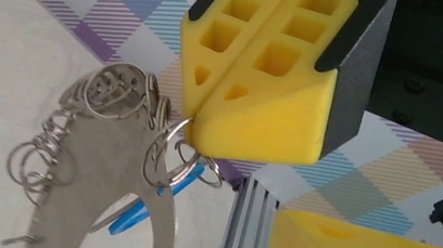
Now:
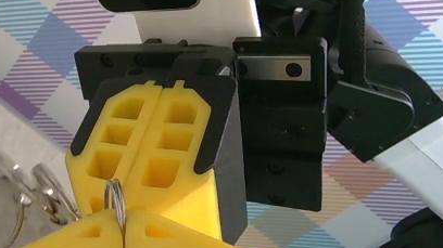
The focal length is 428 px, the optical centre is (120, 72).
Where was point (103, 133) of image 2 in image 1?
[227, 4]
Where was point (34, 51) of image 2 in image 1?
out of view
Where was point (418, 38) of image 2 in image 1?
out of view
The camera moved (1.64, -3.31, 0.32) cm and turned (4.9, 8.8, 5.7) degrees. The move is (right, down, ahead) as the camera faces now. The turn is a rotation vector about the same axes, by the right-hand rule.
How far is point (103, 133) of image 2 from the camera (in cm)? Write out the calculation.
In image 1: (227, 4)
Lens distortion: small
With the camera's turn undone = (227, 4) rotated by (-4.9, -8.8, -5.7) degrees = (153, 36)
Parallax in y = 36 − 133 = -97 px
Pixels from centre = 36 − 72 = -36 px
Depth = (focal length × move down − pixels from centre × move ahead) ÷ parallax = (428 × (-3.31) − (-36) × 0.32) ÷ (-97) = (-1416.68 − (-11.52)) ÷ (-97) = -1405.16 ÷ (-97) = 14.5 cm
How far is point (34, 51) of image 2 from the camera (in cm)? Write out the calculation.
In image 1: out of view, so can't triangulate
Estimated depth ≈ 75.8 cm
